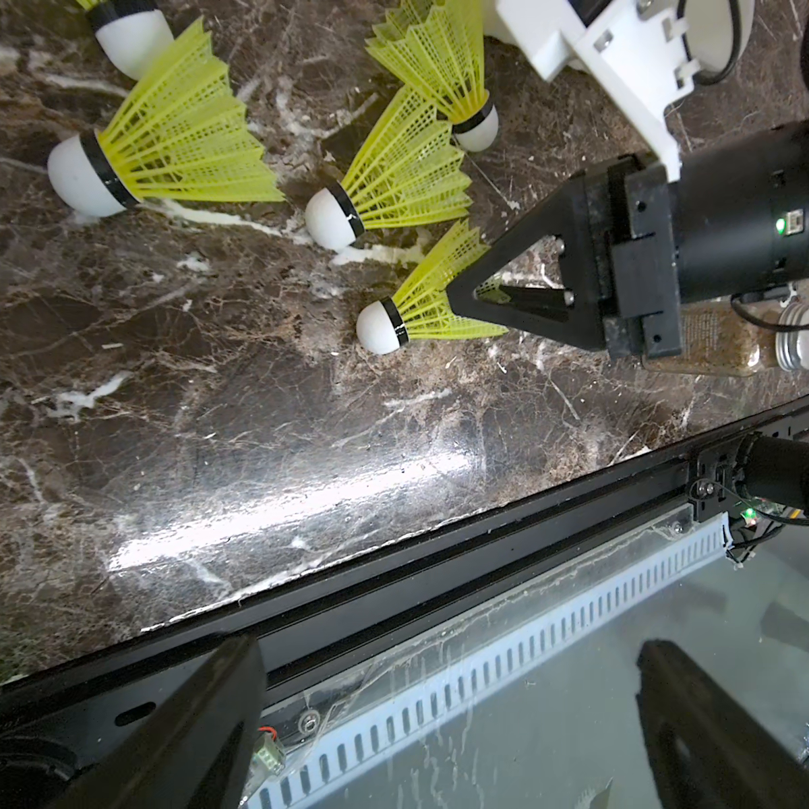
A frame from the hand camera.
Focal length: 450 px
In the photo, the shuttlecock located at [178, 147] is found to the left of the gripper.
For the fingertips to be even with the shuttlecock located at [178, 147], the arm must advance 13 cm.
